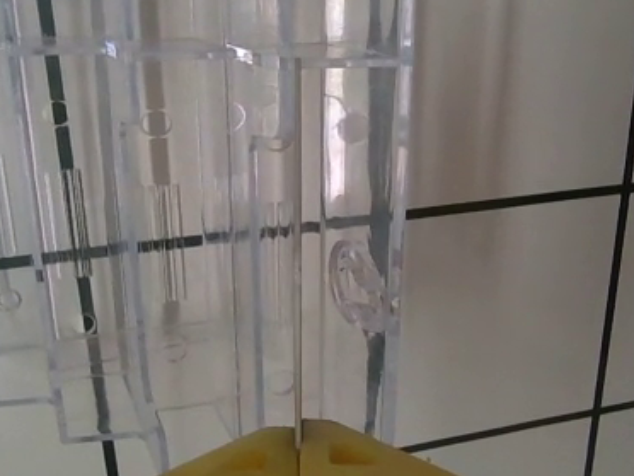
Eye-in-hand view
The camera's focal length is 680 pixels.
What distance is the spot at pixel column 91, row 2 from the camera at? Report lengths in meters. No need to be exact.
The camera is 0.19 m from the spot at pixel column 91, row 2.

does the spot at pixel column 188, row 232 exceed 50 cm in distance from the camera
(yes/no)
No.

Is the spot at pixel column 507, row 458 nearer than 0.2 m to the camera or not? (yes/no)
No.

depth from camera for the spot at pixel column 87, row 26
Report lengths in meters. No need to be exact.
Estimated at 0.19 m.

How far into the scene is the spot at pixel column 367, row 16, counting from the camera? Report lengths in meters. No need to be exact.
Close to 0.21 m.

